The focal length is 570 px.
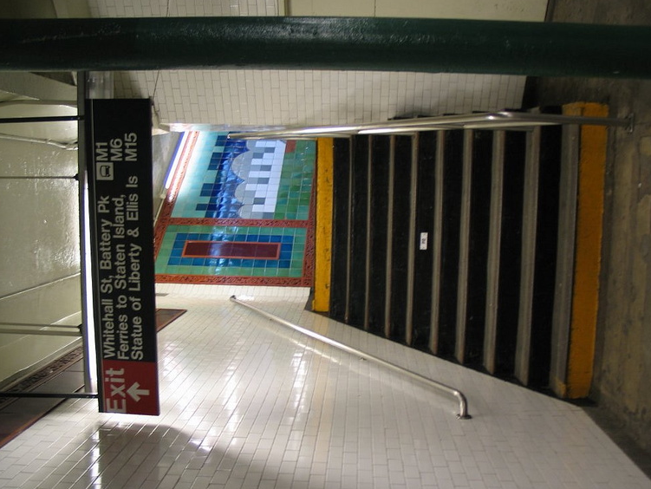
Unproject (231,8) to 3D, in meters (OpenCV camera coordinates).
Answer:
(-0.78, -1.94, 4.71)

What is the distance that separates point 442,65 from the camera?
7.70 ft

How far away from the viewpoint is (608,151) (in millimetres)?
3983

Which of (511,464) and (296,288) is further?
(296,288)

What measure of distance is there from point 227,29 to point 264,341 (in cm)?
379

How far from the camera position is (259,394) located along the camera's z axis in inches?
167

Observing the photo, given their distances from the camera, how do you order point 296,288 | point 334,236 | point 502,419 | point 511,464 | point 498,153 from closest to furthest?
1. point 511,464
2. point 502,419
3. point 498,153
4. point 334,236
5. point 296,288

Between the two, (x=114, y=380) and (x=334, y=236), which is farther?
(x=334, y=236)

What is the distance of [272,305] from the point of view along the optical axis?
7.11 metres

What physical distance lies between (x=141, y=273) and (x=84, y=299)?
0.54 meters

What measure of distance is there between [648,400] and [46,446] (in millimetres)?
3574

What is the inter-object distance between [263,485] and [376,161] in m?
3.72

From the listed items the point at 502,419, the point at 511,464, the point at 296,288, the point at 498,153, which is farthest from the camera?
the point at 296,288

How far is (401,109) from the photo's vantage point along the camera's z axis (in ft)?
17.6

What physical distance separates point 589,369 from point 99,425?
11.2ft

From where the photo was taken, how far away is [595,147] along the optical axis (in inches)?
158

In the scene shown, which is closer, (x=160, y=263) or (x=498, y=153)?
(x=498, y=153)

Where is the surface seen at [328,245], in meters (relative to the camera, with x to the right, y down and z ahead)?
(0.04, 0.02, 6.56)

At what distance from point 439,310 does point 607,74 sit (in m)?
3.19

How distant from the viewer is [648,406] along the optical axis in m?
3.34

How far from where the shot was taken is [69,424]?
12.2 ft

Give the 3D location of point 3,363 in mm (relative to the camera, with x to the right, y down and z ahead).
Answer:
(-2440, 905, 4350)

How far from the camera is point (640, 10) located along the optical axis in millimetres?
3396
